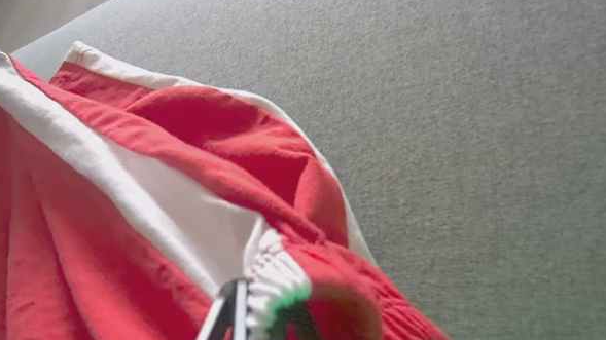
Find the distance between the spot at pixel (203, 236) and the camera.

around 146 mm

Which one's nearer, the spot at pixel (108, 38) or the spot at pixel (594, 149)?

the spot at pixel (594, 149)

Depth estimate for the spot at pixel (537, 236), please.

around 161 mm

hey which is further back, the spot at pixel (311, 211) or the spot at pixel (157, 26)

the spot at pixel (157, 26)

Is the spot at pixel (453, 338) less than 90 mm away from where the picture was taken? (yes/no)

no

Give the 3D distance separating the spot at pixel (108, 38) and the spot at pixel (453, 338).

around 333 mm

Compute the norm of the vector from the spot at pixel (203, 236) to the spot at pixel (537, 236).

around 101 mm

